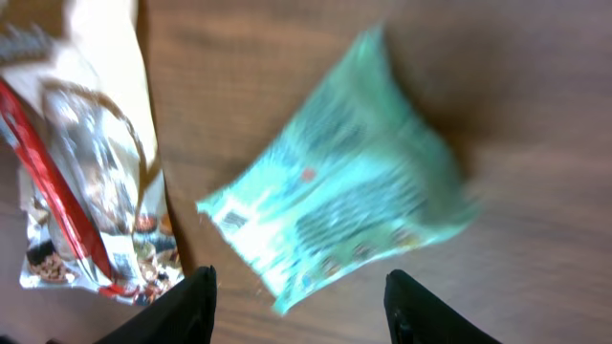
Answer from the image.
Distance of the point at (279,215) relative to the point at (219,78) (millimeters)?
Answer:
about 76 mm
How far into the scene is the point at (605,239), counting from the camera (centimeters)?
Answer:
about 11.2 cm
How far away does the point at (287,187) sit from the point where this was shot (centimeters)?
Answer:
about 12.8 cm
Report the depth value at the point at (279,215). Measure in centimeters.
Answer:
about 13.6 cm
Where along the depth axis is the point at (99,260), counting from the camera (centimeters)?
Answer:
about 20.3 cm
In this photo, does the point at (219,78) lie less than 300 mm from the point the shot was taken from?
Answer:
yes
